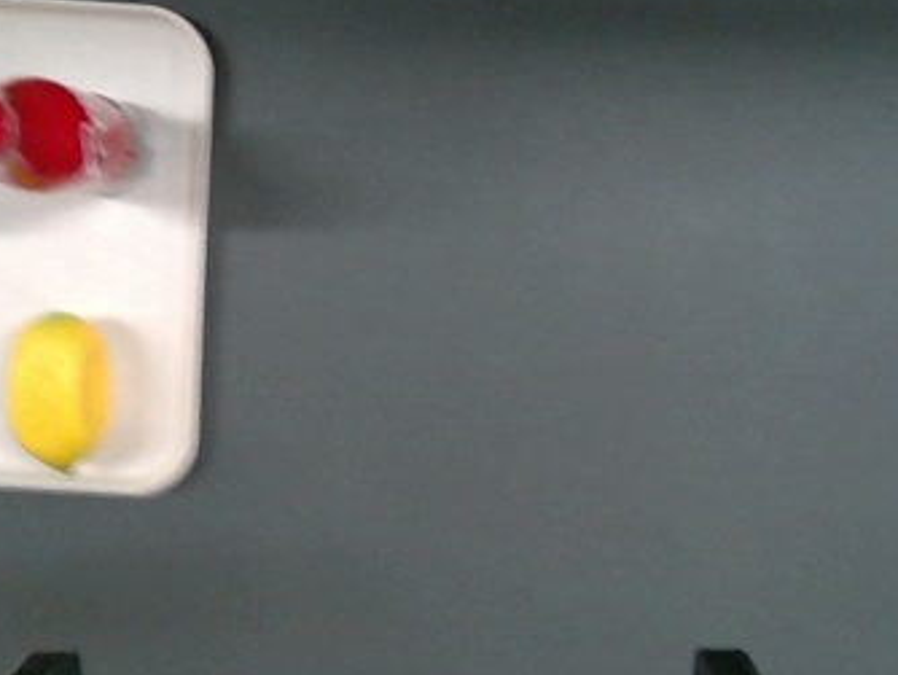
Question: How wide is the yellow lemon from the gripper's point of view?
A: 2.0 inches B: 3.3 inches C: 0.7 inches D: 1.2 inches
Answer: A

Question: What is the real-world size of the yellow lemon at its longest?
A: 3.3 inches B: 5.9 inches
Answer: A

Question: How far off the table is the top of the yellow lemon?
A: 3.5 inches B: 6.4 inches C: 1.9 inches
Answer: C

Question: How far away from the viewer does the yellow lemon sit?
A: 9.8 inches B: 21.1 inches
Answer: B

